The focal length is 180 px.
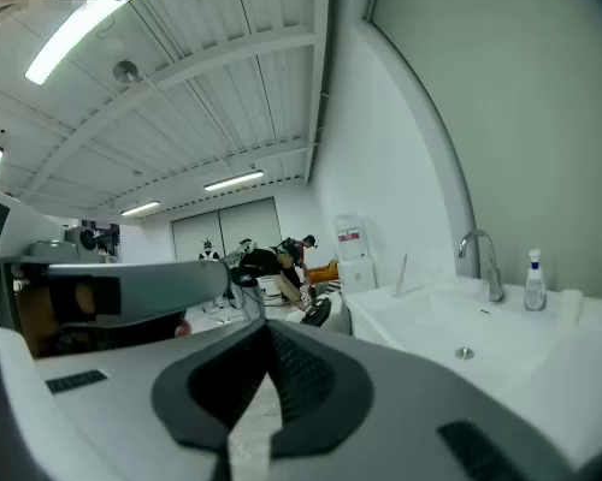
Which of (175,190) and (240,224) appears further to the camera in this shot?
(240,224)

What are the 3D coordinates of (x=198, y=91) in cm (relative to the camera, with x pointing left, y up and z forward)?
(103.8, 158.5, 139.1)

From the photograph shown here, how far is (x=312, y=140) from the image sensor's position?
2716mm

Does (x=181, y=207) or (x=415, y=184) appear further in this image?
(x=181, y=207)

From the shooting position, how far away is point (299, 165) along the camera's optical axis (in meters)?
3.980

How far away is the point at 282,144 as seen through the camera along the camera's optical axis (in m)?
2.925

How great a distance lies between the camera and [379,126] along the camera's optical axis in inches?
42.18

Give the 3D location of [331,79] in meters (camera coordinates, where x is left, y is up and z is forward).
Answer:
(-0.377, 1.669, 1.535)

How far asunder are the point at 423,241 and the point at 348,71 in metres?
1.413

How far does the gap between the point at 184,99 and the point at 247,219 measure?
325.1 centimetres

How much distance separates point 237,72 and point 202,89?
1.367ft

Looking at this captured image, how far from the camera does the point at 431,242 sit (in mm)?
872

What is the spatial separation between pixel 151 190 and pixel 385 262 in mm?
4153

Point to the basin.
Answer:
(497,348)

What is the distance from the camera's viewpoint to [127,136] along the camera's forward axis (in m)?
1.514

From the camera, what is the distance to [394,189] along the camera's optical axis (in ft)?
3.744

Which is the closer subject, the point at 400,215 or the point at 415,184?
the point at 415,184

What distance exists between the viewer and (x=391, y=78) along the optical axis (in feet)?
2.492
